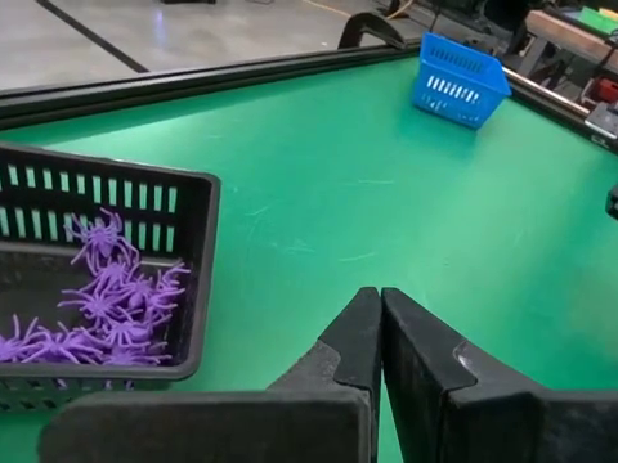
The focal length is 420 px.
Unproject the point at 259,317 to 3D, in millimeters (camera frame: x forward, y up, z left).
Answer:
(225, -46, 26)

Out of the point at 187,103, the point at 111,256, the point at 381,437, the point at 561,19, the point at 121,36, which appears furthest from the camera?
the point at 121,36

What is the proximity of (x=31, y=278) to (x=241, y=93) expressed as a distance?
0.286 metres

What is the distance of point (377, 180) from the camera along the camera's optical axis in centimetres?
36.5

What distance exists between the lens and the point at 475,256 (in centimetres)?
31.3

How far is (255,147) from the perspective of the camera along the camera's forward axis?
1.173ft

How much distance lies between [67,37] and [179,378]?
111.01 inches

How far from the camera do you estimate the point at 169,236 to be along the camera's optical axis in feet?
0.742

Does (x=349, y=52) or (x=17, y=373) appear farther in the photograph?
(x=349, y=52)

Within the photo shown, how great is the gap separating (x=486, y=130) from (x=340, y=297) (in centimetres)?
39.5

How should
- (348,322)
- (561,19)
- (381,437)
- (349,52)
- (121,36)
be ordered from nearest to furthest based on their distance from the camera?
(348,322) < (381,437) < (349,52) < (561,19) < (121,36)

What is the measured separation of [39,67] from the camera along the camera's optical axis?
6.778 feet

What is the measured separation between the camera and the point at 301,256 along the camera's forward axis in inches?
10.59

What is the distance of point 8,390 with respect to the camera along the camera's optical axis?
5.61 inches

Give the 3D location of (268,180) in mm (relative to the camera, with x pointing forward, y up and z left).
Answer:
(326, 39, 31)

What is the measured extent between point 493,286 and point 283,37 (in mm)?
3475

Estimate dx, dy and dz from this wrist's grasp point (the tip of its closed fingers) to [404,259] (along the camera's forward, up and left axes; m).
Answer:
(0.182, 0.001, -0.049)

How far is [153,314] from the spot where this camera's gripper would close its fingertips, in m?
0.125

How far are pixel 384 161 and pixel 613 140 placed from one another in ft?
1.467

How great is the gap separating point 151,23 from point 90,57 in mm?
741

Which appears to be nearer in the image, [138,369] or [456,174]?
[138,369]

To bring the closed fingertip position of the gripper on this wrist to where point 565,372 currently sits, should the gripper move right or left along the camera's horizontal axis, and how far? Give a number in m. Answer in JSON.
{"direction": "right", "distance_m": 0.140}

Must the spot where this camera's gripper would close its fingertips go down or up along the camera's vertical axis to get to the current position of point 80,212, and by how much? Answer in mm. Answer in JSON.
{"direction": "up", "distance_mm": 29}

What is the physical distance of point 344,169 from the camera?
1.197 ft

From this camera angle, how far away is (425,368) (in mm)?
64

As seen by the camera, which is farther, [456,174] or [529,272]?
[456,174]

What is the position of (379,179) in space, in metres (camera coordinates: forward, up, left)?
(0.366, 0.046, -0.063)
